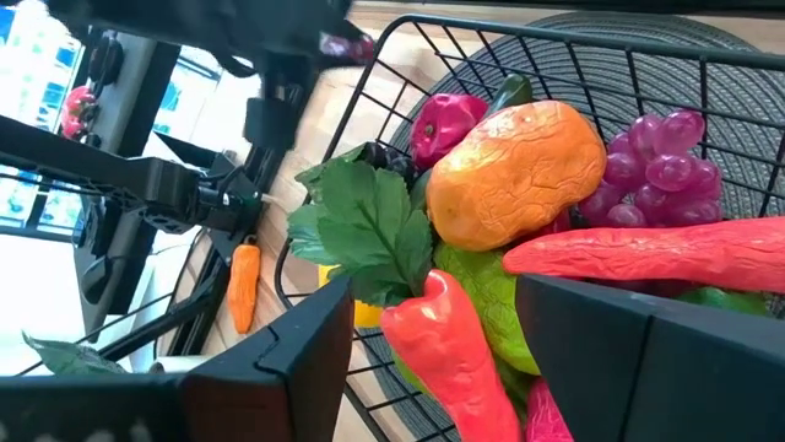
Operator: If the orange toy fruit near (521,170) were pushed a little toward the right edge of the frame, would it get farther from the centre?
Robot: yes
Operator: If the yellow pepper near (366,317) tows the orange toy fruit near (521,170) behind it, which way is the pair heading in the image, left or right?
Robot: left
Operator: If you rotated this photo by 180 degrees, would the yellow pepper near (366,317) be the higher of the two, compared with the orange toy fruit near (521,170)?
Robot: yes
